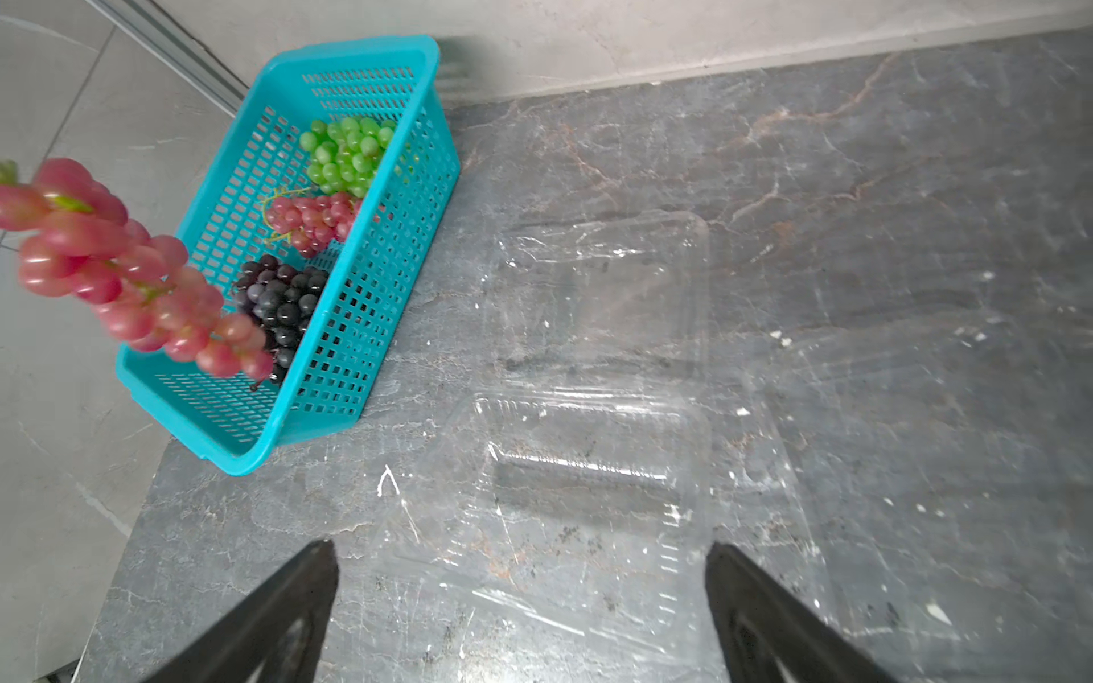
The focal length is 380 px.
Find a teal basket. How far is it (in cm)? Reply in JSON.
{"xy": [332, 81], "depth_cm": 39.8}
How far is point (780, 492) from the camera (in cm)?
23.2
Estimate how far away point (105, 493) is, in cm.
47.9
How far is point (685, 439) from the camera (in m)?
0.259
